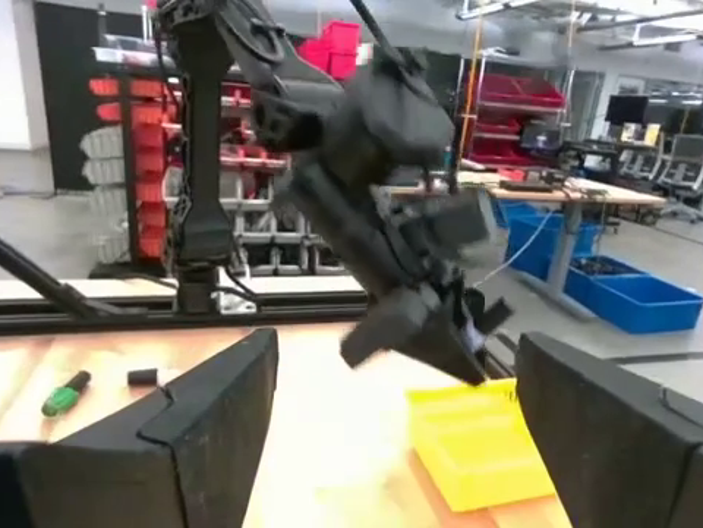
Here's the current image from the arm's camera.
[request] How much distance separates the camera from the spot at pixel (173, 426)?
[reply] 61 mm
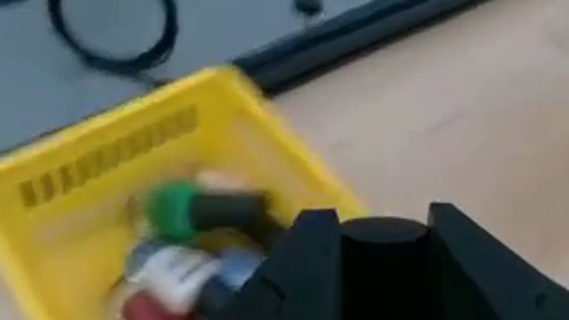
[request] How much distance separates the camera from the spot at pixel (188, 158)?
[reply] 283 mm
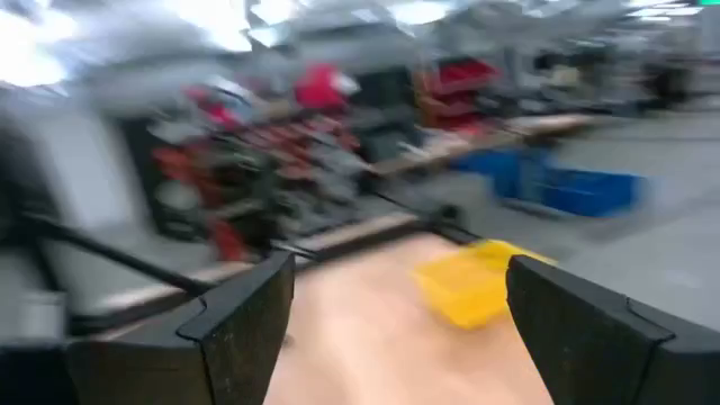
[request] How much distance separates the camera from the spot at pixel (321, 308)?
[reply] 571 mm
